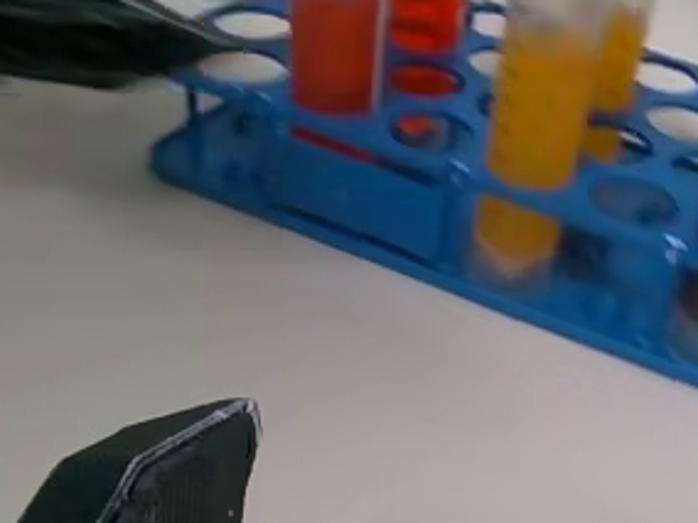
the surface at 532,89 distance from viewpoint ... 0.278 meters
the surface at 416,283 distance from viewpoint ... 0.330 meters
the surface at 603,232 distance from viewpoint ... 0.282 meters
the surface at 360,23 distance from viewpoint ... 0.304 meters
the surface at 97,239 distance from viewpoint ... 0.335 meters
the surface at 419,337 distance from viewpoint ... 0.306 meters
